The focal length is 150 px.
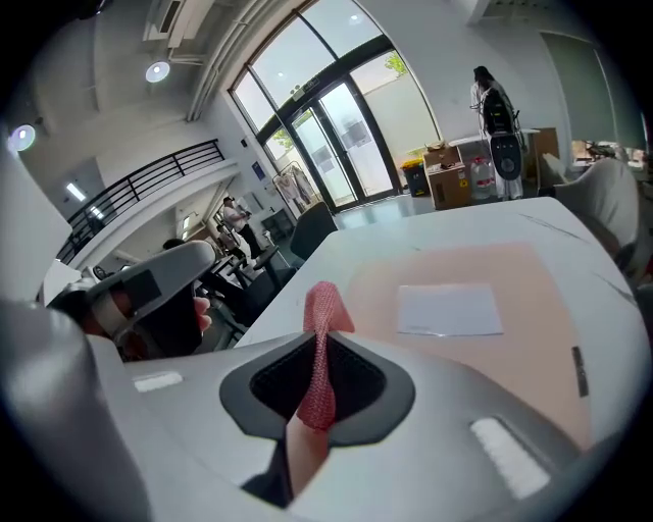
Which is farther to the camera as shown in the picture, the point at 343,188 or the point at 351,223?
the point at 343,188

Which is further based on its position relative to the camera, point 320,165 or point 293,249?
point 320,165

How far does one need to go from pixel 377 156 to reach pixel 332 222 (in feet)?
6.932

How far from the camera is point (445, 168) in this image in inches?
53.69

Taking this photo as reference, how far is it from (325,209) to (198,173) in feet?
12.636

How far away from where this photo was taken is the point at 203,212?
5.261m

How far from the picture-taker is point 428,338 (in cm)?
15.6

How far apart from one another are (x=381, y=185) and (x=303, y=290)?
2919 millimetres

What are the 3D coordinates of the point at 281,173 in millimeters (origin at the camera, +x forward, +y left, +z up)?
(3163, 947, 1872)

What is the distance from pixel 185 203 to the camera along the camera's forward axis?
3475mm

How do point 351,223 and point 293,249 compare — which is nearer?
point 293,249

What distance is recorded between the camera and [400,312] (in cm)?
20.5

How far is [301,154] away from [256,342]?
353.7 cm

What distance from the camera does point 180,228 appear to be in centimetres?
449.6

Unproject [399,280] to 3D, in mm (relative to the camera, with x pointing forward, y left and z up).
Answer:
(252, -132, -41)

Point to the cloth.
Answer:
[317, 352]

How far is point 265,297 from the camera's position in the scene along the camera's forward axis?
1.059 m

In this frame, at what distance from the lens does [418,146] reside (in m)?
1.900
